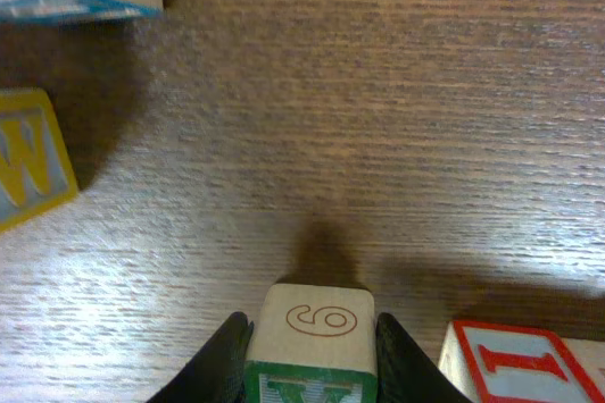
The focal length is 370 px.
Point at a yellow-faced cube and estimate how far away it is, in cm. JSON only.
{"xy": [10, 170], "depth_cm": 8.3}
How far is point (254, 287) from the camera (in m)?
0.11
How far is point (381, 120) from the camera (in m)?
0.09
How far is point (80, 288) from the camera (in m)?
0.12
